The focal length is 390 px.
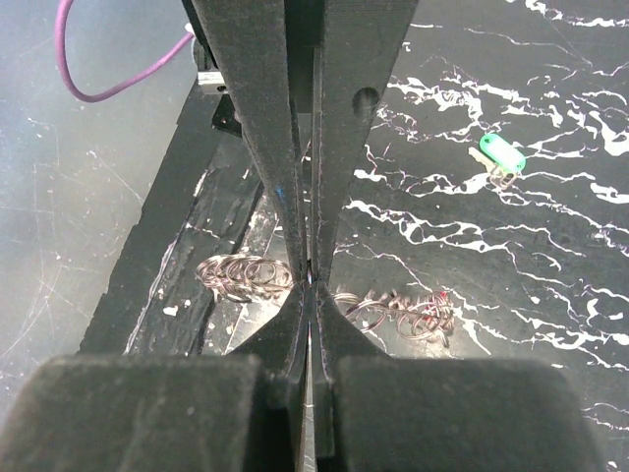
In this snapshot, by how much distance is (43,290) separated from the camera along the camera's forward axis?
43.0 cm

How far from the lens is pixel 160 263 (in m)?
0.41

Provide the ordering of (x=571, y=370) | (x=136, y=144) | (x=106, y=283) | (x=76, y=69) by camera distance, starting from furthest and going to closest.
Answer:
(x=76, y=69) → (x=136, y=144) → (x=106, y=283) → (x=571, y=370)

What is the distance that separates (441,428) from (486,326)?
0.36 m

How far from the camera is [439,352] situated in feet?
1.17

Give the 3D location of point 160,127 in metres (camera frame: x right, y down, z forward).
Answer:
(-0.179, -0.131, 0.445)

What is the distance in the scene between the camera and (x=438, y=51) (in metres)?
0.41

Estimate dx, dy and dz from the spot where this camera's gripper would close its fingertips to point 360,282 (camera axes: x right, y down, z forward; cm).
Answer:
(4.6, 2.2, 23.0)

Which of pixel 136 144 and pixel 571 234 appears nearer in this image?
pixel 571 234

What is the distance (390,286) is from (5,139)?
50.3cm

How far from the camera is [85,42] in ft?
1.59

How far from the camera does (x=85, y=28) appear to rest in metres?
0.49

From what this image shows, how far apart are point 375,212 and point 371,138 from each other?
0.08m

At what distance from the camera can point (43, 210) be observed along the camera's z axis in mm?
449

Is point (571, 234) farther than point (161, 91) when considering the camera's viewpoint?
No

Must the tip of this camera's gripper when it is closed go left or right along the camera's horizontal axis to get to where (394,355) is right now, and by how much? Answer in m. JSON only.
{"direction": "right", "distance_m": 0.076}

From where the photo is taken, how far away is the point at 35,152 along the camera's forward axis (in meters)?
0.47

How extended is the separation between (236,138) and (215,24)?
0.35 m

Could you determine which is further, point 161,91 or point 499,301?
point 161,91

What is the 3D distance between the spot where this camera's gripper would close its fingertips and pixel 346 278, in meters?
0.23

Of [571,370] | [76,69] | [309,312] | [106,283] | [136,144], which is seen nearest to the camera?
[309,312]

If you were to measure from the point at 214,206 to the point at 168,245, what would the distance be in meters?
0.07

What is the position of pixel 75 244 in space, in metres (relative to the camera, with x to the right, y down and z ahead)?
(-0.273, 0.005, 0.434)

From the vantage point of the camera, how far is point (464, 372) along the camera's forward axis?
32 millimetres

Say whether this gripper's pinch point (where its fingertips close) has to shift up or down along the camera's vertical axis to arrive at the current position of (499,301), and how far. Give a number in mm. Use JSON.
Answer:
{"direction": "down", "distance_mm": 37}

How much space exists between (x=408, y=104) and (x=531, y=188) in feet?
0.49

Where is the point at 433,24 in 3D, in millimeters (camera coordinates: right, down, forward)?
(130, -235, 417)
